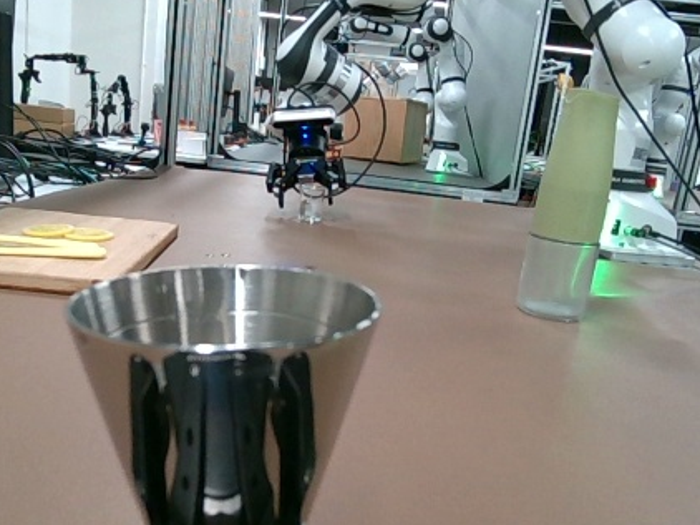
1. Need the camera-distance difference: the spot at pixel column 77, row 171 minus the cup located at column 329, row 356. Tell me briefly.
Around 1.31 m deeper.
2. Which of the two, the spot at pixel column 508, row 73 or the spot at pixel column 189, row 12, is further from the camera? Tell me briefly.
Probably the spot at pixel column 508, row 73.
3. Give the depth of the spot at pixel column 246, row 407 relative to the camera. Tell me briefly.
Estimated at 0.08 m.
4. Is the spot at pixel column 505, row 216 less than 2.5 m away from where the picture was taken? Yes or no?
Yes
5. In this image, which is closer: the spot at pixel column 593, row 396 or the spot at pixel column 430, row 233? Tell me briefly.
The spot at pixel column 593, row 396 sits closer.
